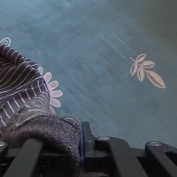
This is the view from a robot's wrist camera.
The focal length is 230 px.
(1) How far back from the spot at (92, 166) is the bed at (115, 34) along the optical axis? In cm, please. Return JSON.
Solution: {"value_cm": 54.5}
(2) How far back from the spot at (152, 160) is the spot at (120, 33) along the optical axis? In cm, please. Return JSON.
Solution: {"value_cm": 56.5}
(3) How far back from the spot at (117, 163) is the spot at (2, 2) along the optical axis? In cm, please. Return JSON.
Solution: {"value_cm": 54.0}
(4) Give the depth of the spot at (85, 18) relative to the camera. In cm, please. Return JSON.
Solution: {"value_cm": 64.4}
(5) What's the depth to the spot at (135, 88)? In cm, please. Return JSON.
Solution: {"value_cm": 60.7}
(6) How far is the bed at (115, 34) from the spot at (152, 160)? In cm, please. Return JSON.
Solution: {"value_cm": 59.1}
